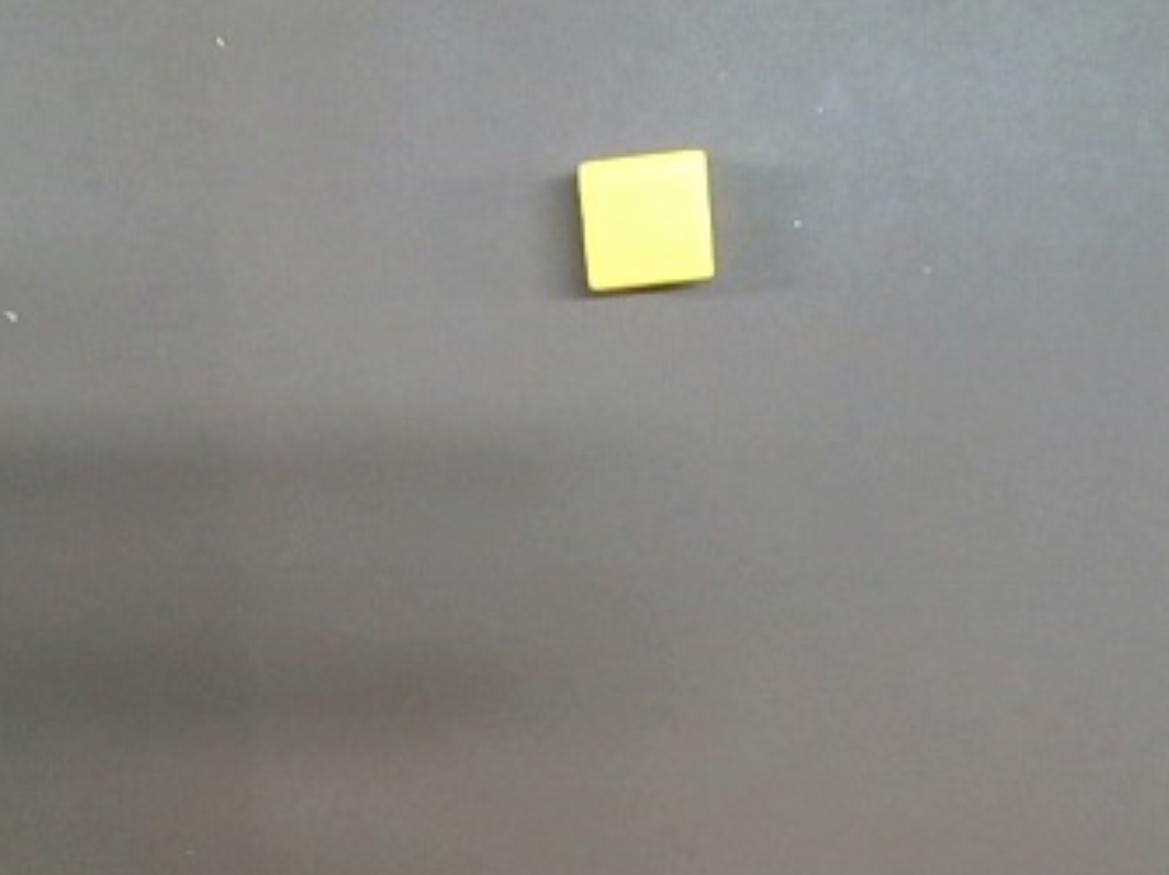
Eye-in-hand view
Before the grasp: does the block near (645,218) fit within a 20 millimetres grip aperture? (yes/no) no
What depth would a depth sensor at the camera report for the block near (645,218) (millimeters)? 534
